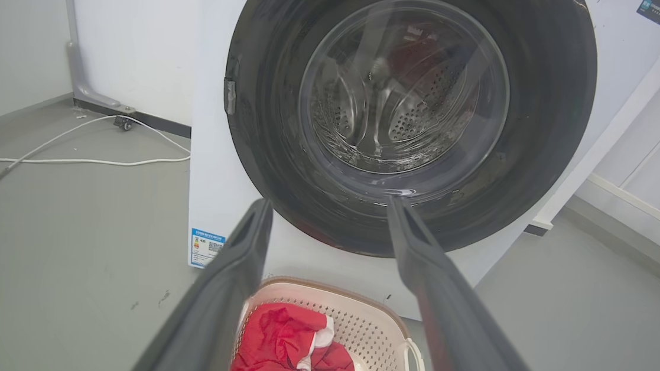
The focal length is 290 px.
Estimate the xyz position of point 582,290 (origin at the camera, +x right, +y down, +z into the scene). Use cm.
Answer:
(93.4, 39.2, 99.7)

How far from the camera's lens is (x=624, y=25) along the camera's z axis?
33.3 cm

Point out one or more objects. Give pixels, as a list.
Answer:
- white cable [86, 162]

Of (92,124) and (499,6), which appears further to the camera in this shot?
(92,124)

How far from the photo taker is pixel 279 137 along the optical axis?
0.441 m

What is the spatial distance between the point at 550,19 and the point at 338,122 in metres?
0.311

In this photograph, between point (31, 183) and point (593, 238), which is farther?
point (593, 238)

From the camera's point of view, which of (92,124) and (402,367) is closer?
(402,367)

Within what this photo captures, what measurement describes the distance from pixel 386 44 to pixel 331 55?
80mm

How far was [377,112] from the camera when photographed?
1.561 feet

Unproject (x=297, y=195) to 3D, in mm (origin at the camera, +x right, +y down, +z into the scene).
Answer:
(-54, 17, 480)

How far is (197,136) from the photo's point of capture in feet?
1.567

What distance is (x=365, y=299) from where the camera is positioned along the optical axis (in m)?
0.546

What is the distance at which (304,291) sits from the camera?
0.550 meters

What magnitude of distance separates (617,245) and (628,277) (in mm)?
283

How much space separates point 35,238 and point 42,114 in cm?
62.8

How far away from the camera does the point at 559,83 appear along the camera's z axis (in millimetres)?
345

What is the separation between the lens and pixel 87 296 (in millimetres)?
571
